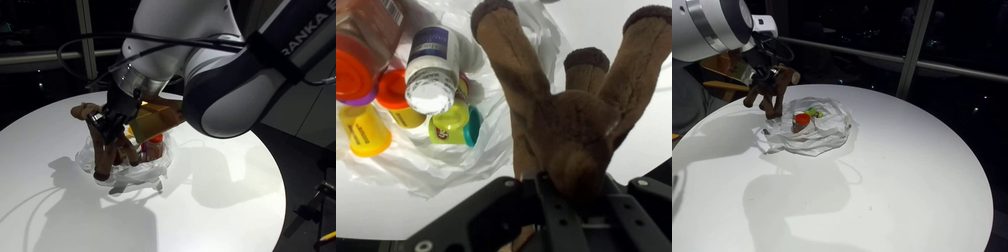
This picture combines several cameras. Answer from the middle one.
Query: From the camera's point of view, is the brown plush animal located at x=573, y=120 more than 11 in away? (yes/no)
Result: no
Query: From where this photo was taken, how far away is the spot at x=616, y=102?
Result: 4.7 in
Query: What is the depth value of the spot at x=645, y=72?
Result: 4.7 in
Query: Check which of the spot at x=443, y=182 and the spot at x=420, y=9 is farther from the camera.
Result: the spot at x=443, y=182
